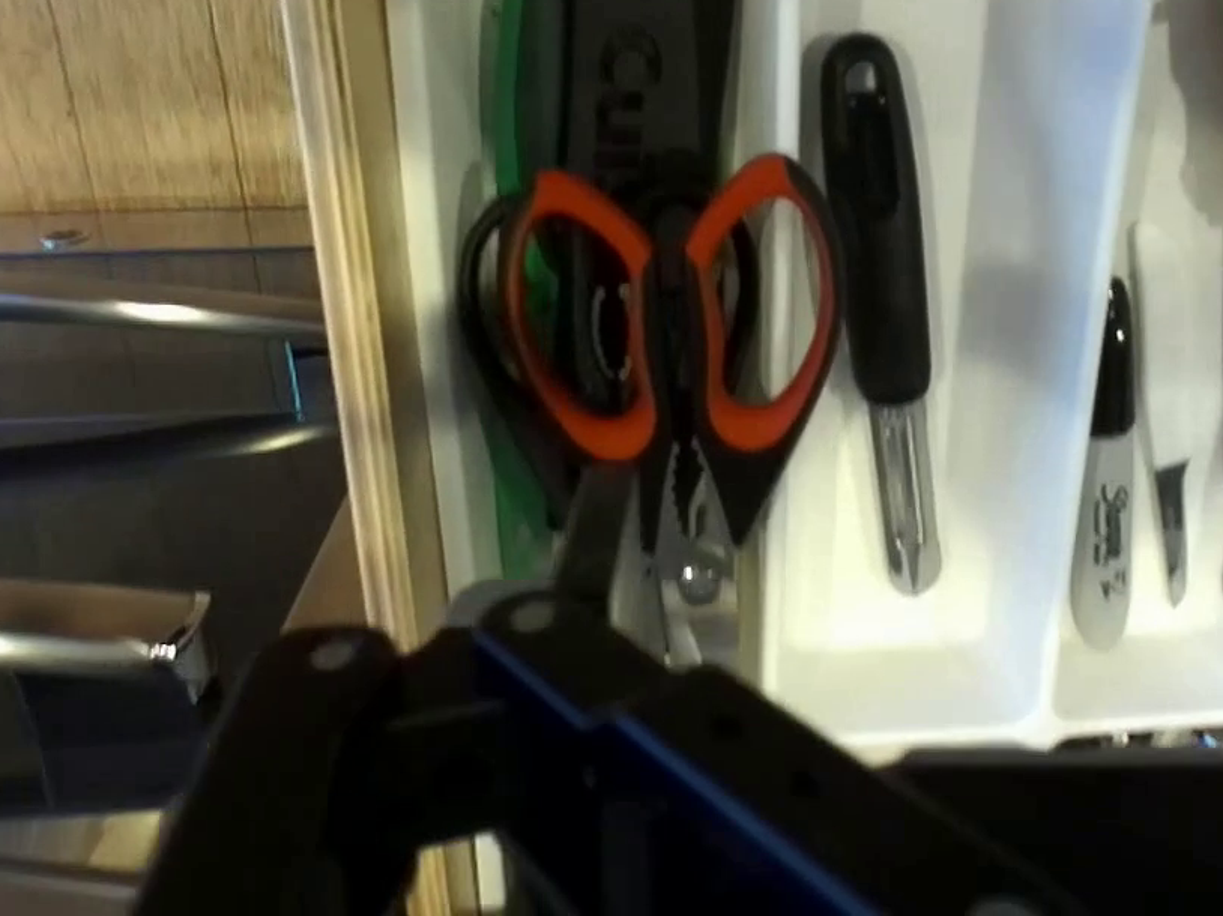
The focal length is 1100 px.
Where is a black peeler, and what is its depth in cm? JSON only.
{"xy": [885, 241], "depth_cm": 32.5}
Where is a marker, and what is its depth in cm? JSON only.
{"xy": [1105, 527], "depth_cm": 36.6}
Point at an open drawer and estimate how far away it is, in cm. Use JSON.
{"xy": [328, 137], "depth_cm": 23.6}
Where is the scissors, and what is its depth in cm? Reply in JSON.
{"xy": [754, 424], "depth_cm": 30.2}
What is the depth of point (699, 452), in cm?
30.9
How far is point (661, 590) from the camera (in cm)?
32.3
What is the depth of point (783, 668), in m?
0.362
